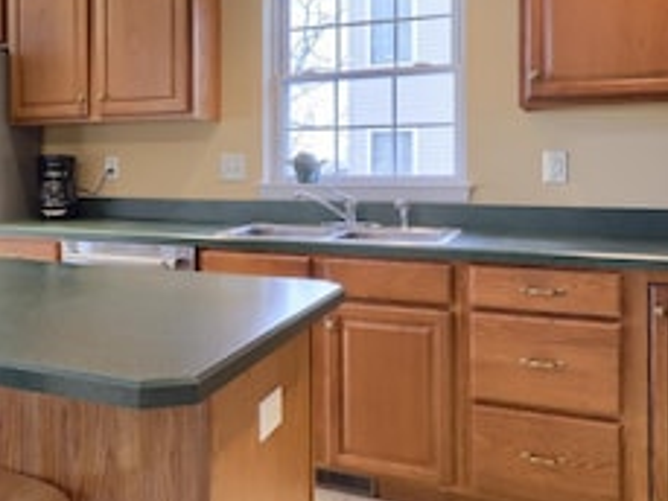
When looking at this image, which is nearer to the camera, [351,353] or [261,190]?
[351,353]

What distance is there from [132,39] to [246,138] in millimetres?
690

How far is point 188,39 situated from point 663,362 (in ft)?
6.86

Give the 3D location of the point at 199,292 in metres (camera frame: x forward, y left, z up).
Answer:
(1.75, 0.31, -0.09)

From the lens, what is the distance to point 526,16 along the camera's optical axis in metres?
2.99

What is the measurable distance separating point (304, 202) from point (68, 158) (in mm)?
1211

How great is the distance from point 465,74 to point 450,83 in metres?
0.10

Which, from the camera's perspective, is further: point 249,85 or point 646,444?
point 249,85

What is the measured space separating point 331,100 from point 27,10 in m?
1.51

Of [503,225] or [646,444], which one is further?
[503,225]

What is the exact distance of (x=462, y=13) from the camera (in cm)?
336

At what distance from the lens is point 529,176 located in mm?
3326

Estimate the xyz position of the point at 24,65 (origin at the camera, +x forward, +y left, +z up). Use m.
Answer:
(3.53, 1.49, 0.90)

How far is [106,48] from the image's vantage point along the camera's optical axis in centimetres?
342

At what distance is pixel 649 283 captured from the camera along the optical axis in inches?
105

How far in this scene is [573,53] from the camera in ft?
9.71

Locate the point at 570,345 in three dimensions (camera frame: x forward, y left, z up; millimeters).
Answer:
(2741, -676, -270)

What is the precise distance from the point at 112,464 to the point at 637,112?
8.36 ft

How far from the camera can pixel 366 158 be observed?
11.7ft

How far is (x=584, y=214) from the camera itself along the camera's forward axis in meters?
3.28

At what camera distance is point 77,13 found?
343cm
